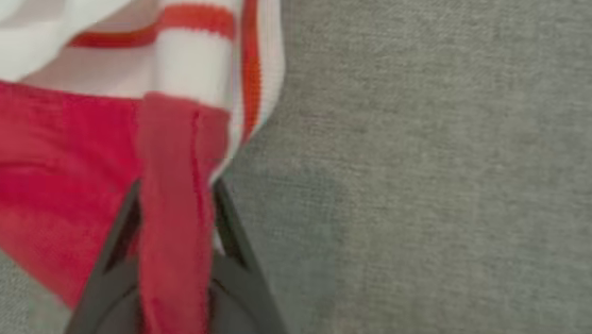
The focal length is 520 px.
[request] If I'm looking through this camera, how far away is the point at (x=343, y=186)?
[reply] About 13.8 cm.
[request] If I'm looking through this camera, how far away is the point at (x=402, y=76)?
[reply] About 14.1 cm.
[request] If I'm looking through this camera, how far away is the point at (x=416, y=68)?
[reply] About 14.2 cm.
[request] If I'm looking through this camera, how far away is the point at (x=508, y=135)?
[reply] About 14.3 cm.
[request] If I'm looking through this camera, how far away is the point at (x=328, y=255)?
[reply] About 13.7 cm.
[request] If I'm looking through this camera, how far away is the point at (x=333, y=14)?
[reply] About 14.1 cm.
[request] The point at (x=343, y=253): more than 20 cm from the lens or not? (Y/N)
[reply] N.
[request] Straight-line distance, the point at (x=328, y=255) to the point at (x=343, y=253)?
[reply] About 0.4 cm.
